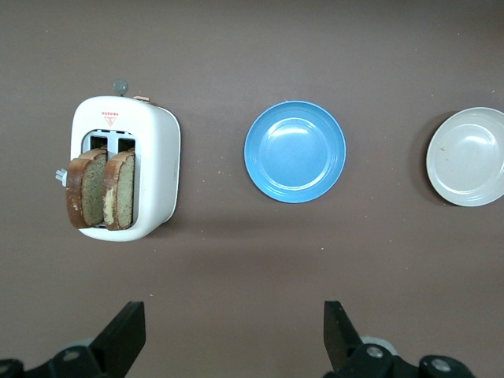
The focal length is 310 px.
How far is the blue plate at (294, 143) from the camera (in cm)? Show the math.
Real size ≈ 19.8 cm
Edge pixels: (294, 101), (294, 202)
Size in the image = 202 − 101 = 101 px
Depth = focal length × real size ÷ size in the image = 310 × 19.8 ÷ 101 = 60.8 cm
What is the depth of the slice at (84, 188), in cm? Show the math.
Real size ≈ 10.7 cm
Edge pixels: (82, 228), (87, 151)
Size in the image = √((87 − 82)² + (228 − 151)²) = 77 px
Depth = focal length × real size ÷ size in the image = 310 × 10.7 ÷ 77 = 43.1 cm
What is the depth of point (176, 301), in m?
0.659
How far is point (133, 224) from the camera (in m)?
0.468
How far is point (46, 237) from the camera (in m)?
0.633
